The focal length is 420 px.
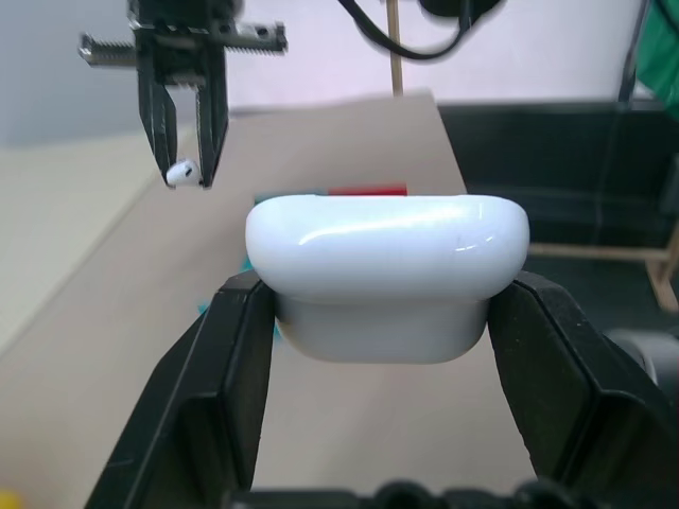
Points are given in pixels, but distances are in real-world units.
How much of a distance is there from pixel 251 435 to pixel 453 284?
4.5 centimetres

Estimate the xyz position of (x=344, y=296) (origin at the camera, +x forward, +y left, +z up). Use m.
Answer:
(0.079, -0.001, -0.008)

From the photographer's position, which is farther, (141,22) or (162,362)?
(141,22)

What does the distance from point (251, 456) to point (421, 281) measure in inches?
1.69

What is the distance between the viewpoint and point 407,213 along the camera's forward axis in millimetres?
76

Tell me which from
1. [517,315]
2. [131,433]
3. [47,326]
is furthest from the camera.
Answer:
[47,326]

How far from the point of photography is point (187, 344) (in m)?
0.068

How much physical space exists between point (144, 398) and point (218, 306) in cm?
2.1

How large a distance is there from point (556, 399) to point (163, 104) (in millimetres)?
220

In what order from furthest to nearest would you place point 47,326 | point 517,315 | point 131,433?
point 47,326
point 517,315
point 131,433

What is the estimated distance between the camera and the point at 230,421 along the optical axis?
0.062m

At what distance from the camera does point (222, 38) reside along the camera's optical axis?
219 mm

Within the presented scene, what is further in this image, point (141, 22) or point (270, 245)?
point (141, 22)

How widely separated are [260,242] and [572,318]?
0.182 feet

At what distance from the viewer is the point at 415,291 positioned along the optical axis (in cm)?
7.7

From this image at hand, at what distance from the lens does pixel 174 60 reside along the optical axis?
22.0cm

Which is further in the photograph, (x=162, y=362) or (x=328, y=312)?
(x=328, y=312)

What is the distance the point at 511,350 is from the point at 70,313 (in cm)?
39.1

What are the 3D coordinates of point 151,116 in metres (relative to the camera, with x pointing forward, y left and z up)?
(0.212, 0.096, 0.072)

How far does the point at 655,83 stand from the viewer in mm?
832

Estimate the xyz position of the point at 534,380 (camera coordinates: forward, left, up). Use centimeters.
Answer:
(7.2, -3.4, -2.2)

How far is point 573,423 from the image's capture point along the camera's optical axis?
0.203 feet

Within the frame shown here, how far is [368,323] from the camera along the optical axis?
0.295ft
